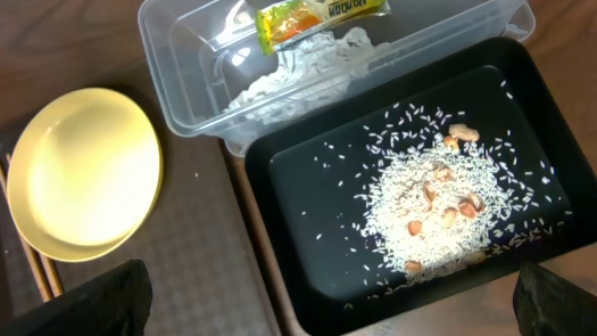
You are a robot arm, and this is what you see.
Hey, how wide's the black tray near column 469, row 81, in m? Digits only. 0.276
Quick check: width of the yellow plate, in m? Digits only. 0.185
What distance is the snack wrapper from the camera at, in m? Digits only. 0.366
